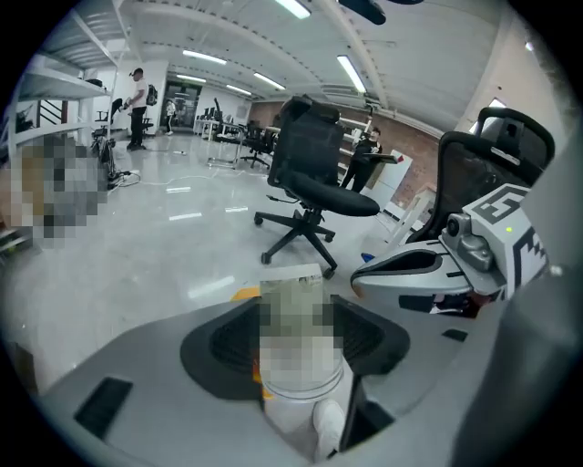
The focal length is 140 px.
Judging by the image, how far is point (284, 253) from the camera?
85.7 cm

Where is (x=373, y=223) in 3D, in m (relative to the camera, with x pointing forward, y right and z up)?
(2.126, 1.363, 0.131)

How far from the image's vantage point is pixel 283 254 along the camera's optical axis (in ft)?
2.76

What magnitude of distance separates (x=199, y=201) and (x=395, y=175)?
4083 millimetres

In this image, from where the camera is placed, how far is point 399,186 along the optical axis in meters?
3.25

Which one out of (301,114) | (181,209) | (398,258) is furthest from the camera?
(181,209)

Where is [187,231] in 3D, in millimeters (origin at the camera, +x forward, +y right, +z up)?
(712, -637, 3)

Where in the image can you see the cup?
[298, 358]

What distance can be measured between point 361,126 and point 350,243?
371.5 cm

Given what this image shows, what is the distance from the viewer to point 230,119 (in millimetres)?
4445

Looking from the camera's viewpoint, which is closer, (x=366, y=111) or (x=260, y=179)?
(x=260, y=179)

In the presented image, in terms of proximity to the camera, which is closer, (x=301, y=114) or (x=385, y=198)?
(x=301, y=114)

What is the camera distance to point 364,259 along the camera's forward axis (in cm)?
110.5

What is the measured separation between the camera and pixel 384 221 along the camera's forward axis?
2.69 metres

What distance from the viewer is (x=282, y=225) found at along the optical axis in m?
1.10

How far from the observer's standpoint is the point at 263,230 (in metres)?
0.98

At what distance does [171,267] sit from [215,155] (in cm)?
280.6

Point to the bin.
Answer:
[244,295]

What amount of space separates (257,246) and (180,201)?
2.509 feet
